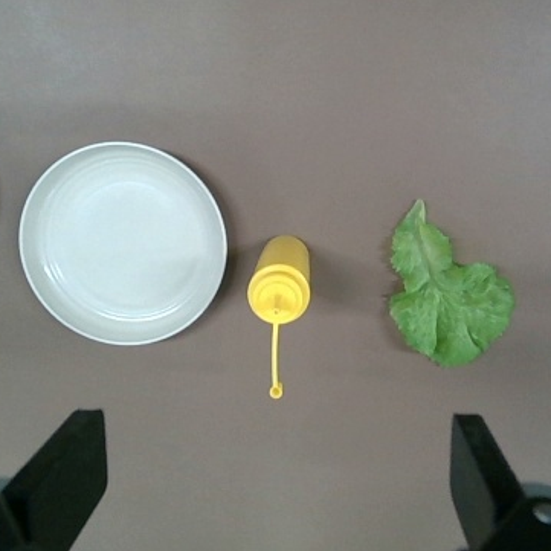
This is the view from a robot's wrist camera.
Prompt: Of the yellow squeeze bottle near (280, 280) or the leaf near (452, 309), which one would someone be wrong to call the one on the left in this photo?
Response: The leaf

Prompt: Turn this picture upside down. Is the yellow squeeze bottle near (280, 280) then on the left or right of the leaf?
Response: Right

